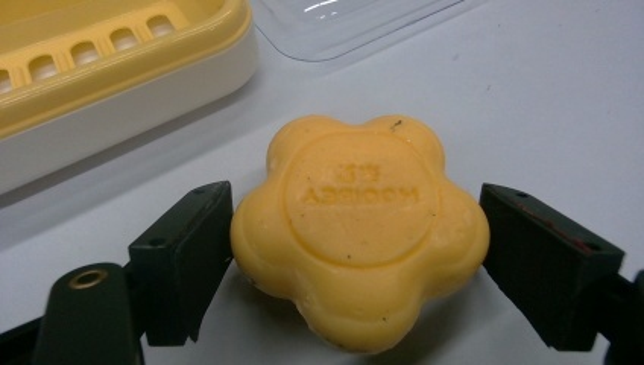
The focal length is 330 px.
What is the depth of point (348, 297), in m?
0.07
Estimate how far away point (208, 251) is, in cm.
7.5
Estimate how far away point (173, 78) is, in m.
0.11
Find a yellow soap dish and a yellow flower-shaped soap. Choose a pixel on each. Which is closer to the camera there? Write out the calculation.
Yellow soap dish: pixel (114, 67), depth ≈ 10.2 cm
Yellow flower-shaped soap: pixel (360, 231), depth ≈ 7.3 cm
Compare the depths: 7.3 < 10.2
Closer to the camera: yellow flower-shaped soap
